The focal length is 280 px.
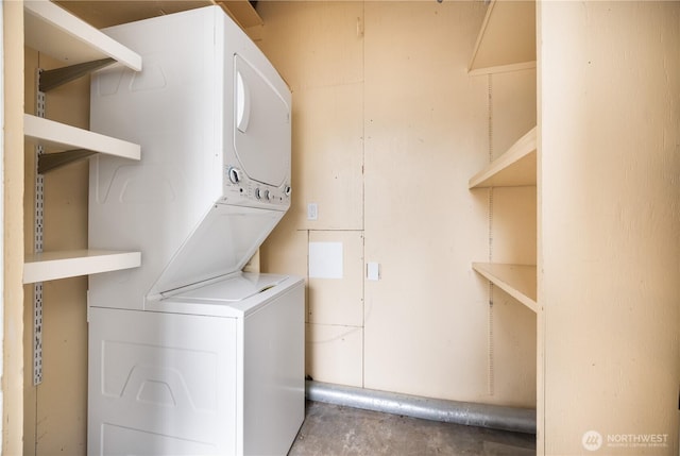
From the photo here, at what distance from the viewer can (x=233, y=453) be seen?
0.99 m

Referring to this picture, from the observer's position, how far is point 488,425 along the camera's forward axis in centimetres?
163

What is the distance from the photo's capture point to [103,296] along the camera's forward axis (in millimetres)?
1135

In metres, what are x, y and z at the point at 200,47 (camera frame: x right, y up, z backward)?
(-0.52, 0.67, -1.04)

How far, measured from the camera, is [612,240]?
66 cm

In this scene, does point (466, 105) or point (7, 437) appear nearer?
point (7, 437)

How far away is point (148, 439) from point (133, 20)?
182 centimetres

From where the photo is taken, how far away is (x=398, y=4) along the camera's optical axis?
182cm

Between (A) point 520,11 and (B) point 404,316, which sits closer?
(A) point 520,11

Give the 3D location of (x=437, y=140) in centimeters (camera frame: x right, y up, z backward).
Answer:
(62, 55, -178)

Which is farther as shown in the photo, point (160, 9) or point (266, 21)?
point (266, 21)

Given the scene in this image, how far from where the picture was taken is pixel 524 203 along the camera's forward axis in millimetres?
1655

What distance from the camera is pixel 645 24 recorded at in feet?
2.10

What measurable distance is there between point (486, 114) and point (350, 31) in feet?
3.48

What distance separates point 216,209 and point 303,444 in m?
1.36

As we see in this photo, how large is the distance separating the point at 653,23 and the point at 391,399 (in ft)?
6.42

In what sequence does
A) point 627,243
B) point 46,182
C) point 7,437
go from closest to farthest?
point 7,437 < point 627,243 < point 46,182

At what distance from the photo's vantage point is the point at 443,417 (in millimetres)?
1688

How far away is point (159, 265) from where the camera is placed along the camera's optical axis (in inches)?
42.0

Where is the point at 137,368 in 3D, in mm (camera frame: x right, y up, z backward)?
(-787, -545, -1091)

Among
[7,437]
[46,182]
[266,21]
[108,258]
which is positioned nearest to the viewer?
[7,437]

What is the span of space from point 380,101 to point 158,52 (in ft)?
4.12

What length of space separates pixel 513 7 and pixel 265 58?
3.62 ft
